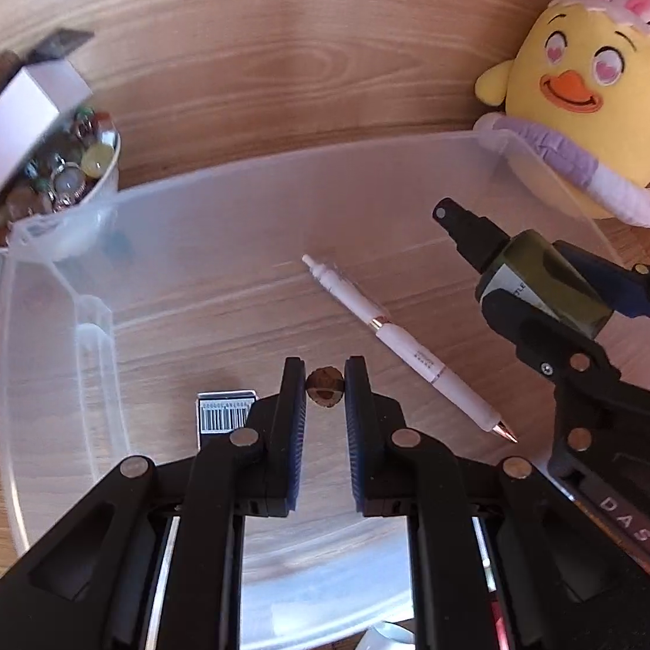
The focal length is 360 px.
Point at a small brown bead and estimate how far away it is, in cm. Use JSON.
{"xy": [325, 384], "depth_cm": 11.8}
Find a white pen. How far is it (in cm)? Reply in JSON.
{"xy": [409, 351], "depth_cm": 16.4}
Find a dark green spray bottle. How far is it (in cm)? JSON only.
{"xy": [532, 274], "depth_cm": 11.9}
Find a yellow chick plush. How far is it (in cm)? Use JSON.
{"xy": [597, 98], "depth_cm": 16.0}
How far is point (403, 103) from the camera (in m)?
0.275
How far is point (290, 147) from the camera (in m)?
0.274
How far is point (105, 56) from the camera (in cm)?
16.1
